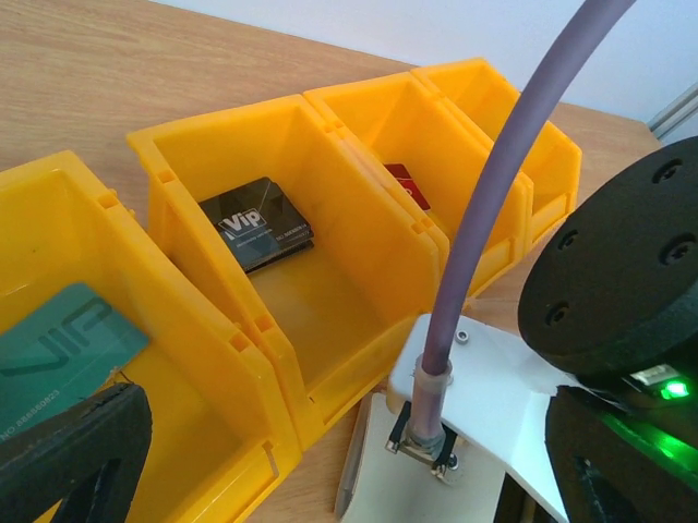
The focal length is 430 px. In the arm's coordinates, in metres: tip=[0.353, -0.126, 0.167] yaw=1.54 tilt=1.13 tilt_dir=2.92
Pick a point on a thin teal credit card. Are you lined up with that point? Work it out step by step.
Thin teal credit card: pixel (59, 354)
Spot straight below the gripper: (243, 486)
Gap right in the image ≈ -0.097 m
Gap up in the image ≈ 0.058 m
Image right, in the arm's axes = (cos(yaw), sin(yaw)) = (cos(1.54), sin(1.54)) = (0.031, 1.000)
Image up, in the arm's axes = (-sin(yaw), cos(yaw)) = (-1.000, 0.031)
Move = gap right × image right + gap up × image up = -0.097 × (0.031, 1.000) + 0.058 × (-1.000, 0.031) = (-0.061, -0.095) m
New position = tip + move = (0.353, -0.126) + (-0.061, -0.095) = (0.292, -0.221) m
Distance to move = √((-0.061)² + (-0.095)²) = 0.113 m
Lined up (within 0.02 m)? 0.113 ≥ 0.02, so no
